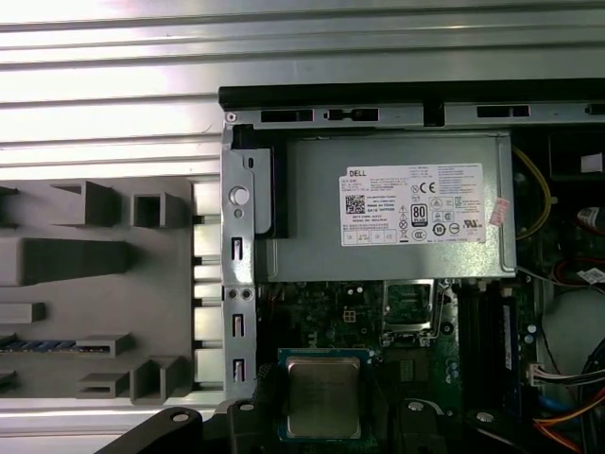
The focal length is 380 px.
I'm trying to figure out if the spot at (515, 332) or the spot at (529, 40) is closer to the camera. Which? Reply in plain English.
The spot at (515, 332) is nearer.
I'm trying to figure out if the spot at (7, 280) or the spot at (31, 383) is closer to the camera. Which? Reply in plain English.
The spot at (7, 280) is nearer.
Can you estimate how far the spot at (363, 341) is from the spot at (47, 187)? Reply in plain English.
Approximately 0.334 metres.
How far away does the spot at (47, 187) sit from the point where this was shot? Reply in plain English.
I'd say 0.359 metres.
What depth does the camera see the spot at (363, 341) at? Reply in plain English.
The camera is 0.334 metres from the spot at (363, 341).
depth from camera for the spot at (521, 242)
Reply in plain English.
0.346 metres.
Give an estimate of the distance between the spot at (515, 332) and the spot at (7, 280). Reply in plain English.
0.361 metres or so.
